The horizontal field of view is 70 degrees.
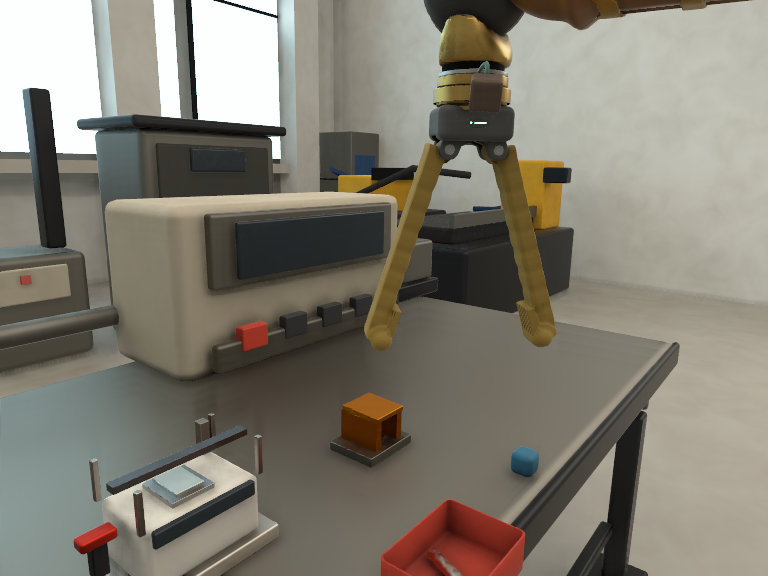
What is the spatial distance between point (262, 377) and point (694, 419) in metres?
2.73

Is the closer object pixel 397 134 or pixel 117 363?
pixel 117 363

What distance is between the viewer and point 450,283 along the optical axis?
4469 mm

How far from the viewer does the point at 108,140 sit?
13.264ft

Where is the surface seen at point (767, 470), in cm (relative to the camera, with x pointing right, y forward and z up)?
(179.4, 256.6, -85.4)

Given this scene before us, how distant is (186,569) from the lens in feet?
2.18

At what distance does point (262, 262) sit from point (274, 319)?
7.39 inches

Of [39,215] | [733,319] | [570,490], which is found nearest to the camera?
[570,490]

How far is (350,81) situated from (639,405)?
8.18 m

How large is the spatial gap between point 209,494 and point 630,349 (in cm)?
131.3

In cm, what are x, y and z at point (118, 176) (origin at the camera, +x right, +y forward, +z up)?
(-195.4, 403.7, 82.1)

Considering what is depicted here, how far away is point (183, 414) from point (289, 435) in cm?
25.1

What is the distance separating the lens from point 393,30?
7983 millimetres

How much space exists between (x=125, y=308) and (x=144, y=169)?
279.0 centimetres

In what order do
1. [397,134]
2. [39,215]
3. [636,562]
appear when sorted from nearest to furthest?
[636,562], [39,215], [397,134]

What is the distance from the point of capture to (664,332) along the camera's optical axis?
4730mm

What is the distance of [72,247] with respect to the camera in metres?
6.08

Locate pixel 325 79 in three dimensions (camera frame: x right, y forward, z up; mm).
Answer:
(-927, 8688, 3303)

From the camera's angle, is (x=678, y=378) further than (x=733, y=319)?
No

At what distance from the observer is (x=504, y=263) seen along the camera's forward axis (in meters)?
4.90

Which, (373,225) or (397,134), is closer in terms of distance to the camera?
(373,225)

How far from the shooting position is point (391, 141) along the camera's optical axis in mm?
8322

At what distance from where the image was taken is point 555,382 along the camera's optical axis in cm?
134.8
